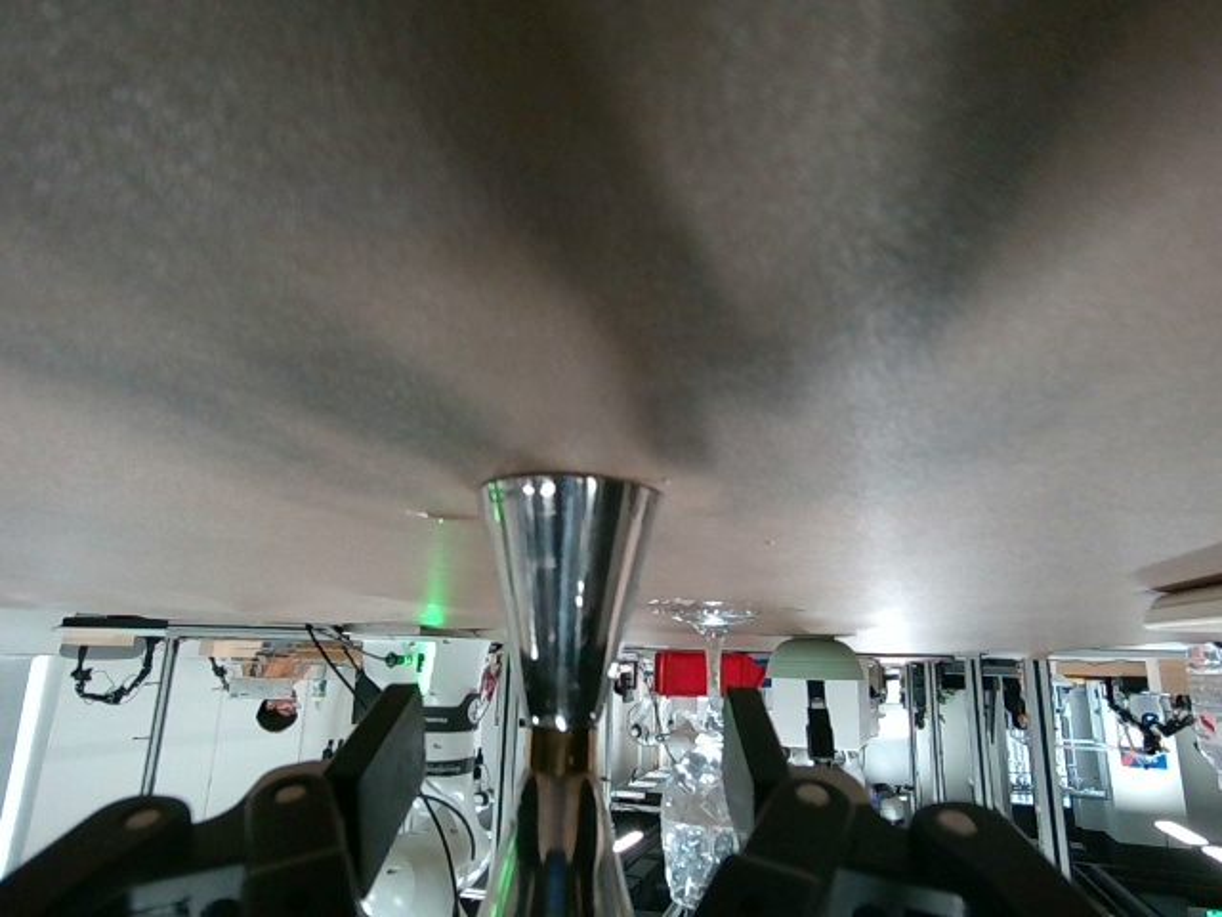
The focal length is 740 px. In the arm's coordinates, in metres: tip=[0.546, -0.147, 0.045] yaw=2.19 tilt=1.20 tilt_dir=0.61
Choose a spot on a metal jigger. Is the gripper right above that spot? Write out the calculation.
Metal jigger: at (566, 530)
Where the gripper would land: (576, 509)
Gap right in the image ≈ -0.001 m
Gap up in the image ≈ 0.030 m (as if seen from straight overhead; perspective puts the point's pixel below the landing spot)
Image right, in the arm's axes = (cos(yaw), sin(yaw)) = (cos(2.19), sin(2.19)) = (-0.580, 0.814)
Image up, in the arm's axes = (-sin(yaw), cos(yaw)) = (-0.814, -0.580)
Move = gap right × image right + gap up × image up = -0.001 × (-0.580, 0.814) + 0.030 × (-0.814, -0.580) = (-0.024, -0.018) m
Target = tip + move = (0.546, -0.147) + (-0.024, -0.018) = (0.522, -0.165) m
Distance to move = √((-0.024)² + (-0.018)²) = 0.030 m
Lined up (within 0.02 m)? 0.030 ≥ 0.02, so no
